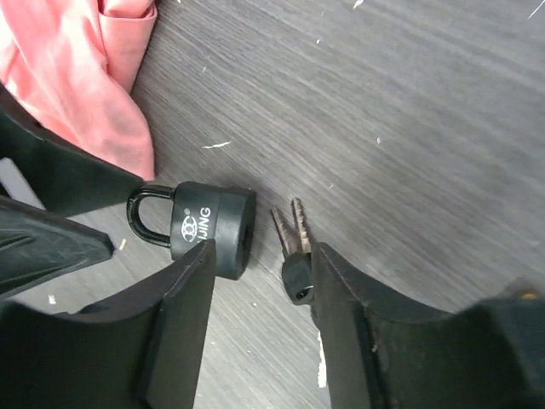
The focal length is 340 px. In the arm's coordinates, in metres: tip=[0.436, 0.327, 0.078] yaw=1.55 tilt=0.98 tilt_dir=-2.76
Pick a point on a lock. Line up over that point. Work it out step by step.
Lock: pixel (207, 212)
Spot straight below the gripper: (315, 237)
Offset right in the picture: about -0.056 m
Offset up in the picture: about 0.015 m
Picture right, in the arm's axes = (cos(yaw), sin(yaw)) = (cos(1.55), sin(1.55)) = (0.021, 1.000)
Picture up, in the arm's axes = (-sin(yaw), cos(yaw)) = (-1.000, 0.021)
Move = offset right * picture right + offset up * picture up = -0.056 * (0.021, 1.000) + 0.015 * (-1.000, 0.021) = (-0.016, -0.056) m
Target = tip + move = (0.436, 0.327) + (-0.016, -0.056) = (0.420, 0.271) m
Distance to move = sqrt((-0.016)^2 + (-0.056)^2) = 0.058 m
Already lined up (within 0.02 m)? 0.058 >= 0.02, so no
